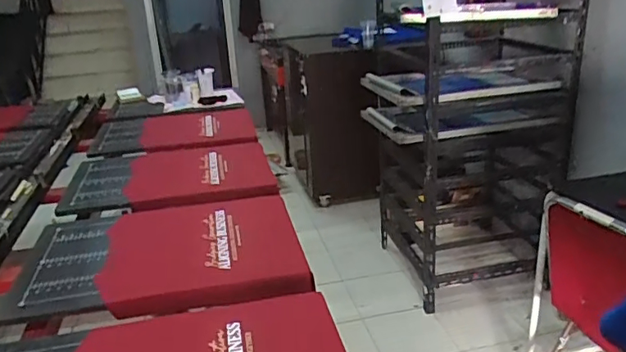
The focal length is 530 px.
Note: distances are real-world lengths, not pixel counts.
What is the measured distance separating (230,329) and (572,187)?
4.346 feet

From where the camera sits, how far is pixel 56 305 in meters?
1.030

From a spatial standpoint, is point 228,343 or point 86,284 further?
point 86,284

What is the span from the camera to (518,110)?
7.412 ft

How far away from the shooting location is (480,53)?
97.15 inches

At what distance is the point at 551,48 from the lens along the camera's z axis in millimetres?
2151

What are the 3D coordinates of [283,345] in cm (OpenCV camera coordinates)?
(-4.9, 28.7, 88.9)

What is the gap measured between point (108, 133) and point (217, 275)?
1.450 meters

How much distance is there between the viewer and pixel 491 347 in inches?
88.80

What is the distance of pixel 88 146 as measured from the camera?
224.9 centimetres

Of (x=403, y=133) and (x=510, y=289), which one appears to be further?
(x=510, y=289)

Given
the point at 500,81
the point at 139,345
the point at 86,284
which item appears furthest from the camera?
the point at 500,81

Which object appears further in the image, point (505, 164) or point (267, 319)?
point (505, 164)

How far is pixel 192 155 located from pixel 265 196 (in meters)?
0.465

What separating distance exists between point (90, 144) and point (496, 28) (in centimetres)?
189.2

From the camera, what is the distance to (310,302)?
1.001 metres

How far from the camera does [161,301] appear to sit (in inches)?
41.96

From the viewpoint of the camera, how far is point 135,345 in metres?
0.883

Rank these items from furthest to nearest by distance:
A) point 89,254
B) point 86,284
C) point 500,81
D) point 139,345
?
point 500,81
point 89,254
point 86,284
point 139,345

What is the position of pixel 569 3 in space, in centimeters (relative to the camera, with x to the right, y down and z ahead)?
(101.8, -68.4, 209.2)

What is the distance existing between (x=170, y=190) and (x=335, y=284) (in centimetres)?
108.3

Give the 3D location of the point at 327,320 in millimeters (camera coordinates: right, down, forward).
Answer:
(25, 254, 927)

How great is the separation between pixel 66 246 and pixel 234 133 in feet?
4.069
